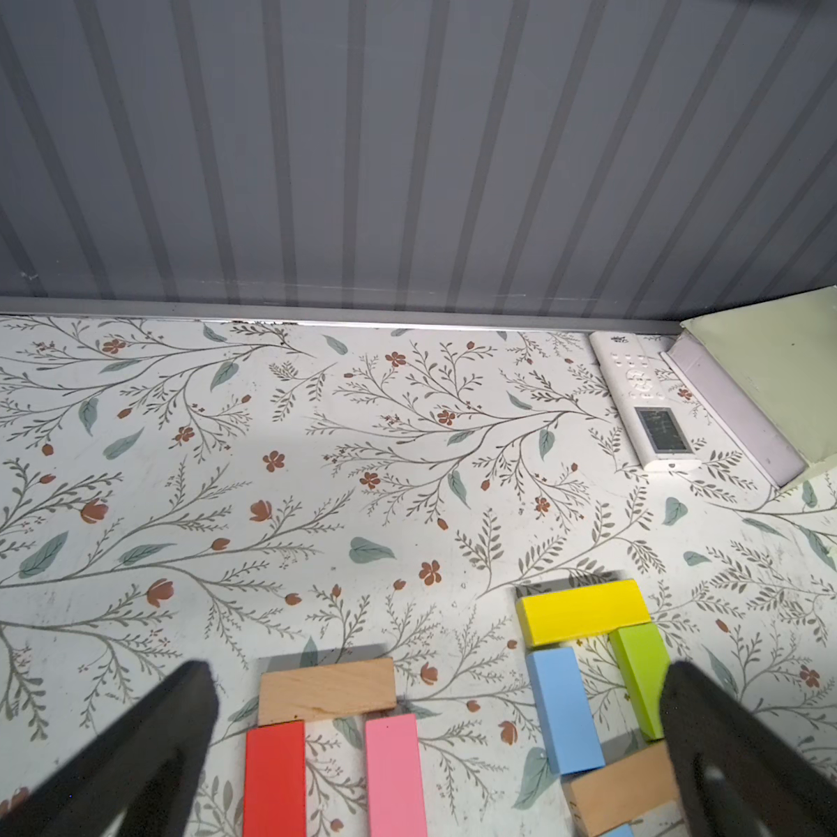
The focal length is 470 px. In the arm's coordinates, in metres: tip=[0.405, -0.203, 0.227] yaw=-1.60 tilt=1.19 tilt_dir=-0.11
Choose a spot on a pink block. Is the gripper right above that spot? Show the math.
Pink block: pixel (396, 806)
Spot straight below the gripper: (358, 786)
Gap right in the picture ≈ 0.019 m
Gap up in the picture ≈ -0.008 m
Picture right, in the arm's axes = (cos(yaw), sin(yaw)) = (cos(-1.60), sin(-1.60)) = (-0.029, -1.000)
Picture up, in the arm's axes = (-sin(yaw), cos(yaw)) = (1.000, -0.029)
Move = gap right * picture right + gap up * picture up = 0.019 * (-0.029, -1.000) + (-0.008) * (1.000, -0.029) = (-0.009, -0.019) m
Target = tip + move = (0.405, -0.203) + (-0.009, -0.019) = (0.396, -0.222) m
Distance to move = sqrt((-0.009)^2 + (-0.019)^2) = 0.021 m
Lined up (within 0.02 m)? 0.021 >= 0.02, so no
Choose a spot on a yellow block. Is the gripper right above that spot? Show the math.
Yellow block: pixel (586, 612)
Spot straight below the gripper: (358, 786)
Gap right in the picture ≈ 0.143 m
Gap up in the picture ≈ 0.091 m
Picture right, in the arm's axes = (cos(yaw), sin(yaw)) = (cos(-1.60), sin(-1.60)) = (-0.029, -1.000)
Picture up, in the arm's axes = (-sin(yaw), cos(yaw)) = (1.000, -0.029)
Move = gap right * picture right + gap up * picture up = 0.143 * (-0.029, -1.000) + 0.091 * (1.000, -0.029) = (0.087, -0.146) m
Target = tip + move = (0.405, -0.203) + (0.087, -0.146) = (0.492, -0.349) m
Distance to move = sqrt(0.087^2 + (-0.146)^2) = 0.170 m
Lined up (within 0.02 m)? 0.170 >= 0.02, so no
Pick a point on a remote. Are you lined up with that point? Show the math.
Remote: pixel (661, 446)
Spot straight below the gripper: (358, 786)
Gap right in the picture ≈ 0.240 m
Gap up in the picture ≈ 0.230 m
Picture right, in the arm's axes = (cos(yaw), sin(yaw)) = (cos(-1.60), sin(-1.60)) = (-0.029, -1.000)
Picture up, in the arm's axes = (-sin(yaw), cos(yaw)) = (1.000, -0.029)
Move = gap right * picture right + gap up * picture up = 0.240 * (-0.029, -1.000) + 0.230 * (1.000, -0.029) = (0.223, -0.247) m
Target = tip + move = (0.405, -0.203) + (0.223, -0.247) = (0.628, -0.450) m
Distance to move = sqrt(0.223^2 + (-0.247)^2) = 0.333 m
Lined up (within 0.02 m)? 0.333 >= 0.02, so no
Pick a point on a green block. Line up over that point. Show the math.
Green block: pixel (638, 643)
Spot straight below the gripper: (358, 786)
Gap right in the picture ≈ 0.176 m
Gap up in the picture ≈ 0.074 m
Picture right, in the arm's axes = (cos(yaw), sin(yaw)) = (cos(-1.60), sin(-1.60)) = (-0.029, -1.000)
Picture up, in the arm's axes = (-sin(yaw), cos(yaw)) = (1.000, -0.029)
Move = gap right * picture right + gap up * picture up = 0.176 * (-0.029, -1.000) + 0.074 * (1.000, -0.029) = (0.069, -0.178) m
Target = tip + move = (0.405, -0.203) + (0.069, -0.178) = (0.474, -0.381) m
Distance to move = sqrt(0.069^2 + (-0.178)^2) = 0.191 m
Lined up already (within 0.02 m)? 0.191 >= 0.02, so no
